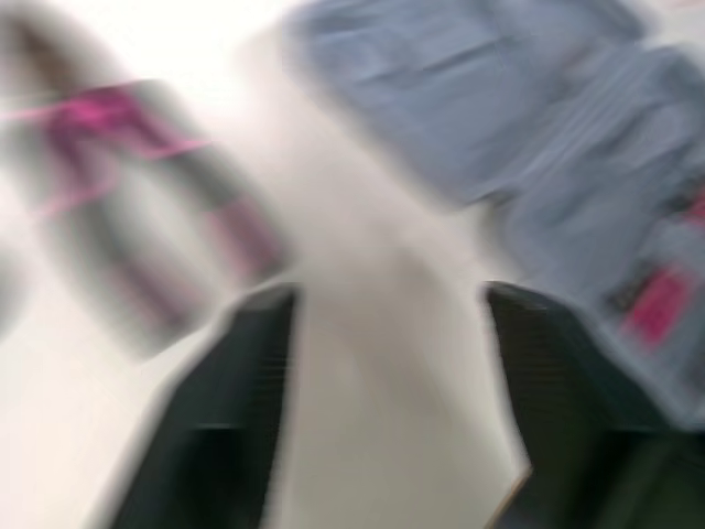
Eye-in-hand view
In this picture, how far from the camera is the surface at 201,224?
164 mm
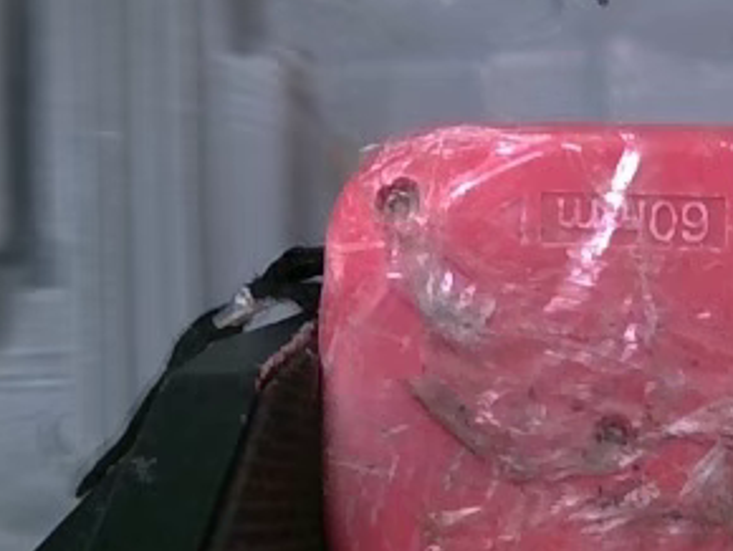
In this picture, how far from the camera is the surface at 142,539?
67 mm
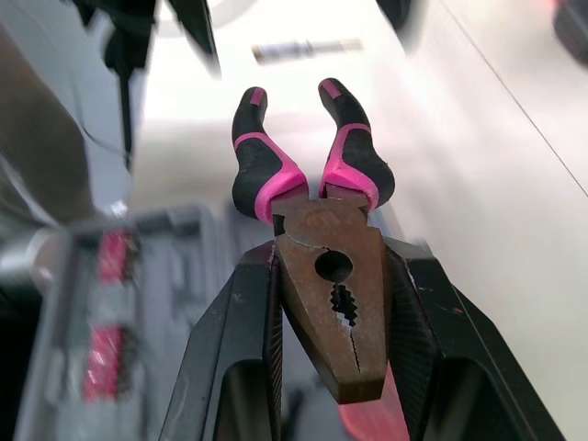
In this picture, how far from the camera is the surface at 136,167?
334 mm
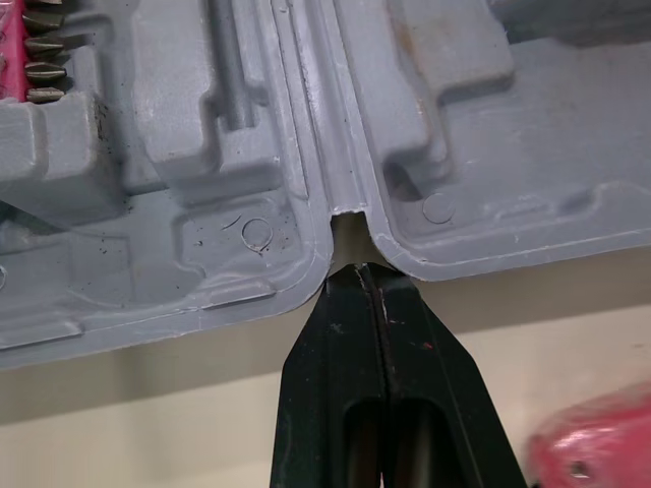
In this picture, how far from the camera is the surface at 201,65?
99 mm
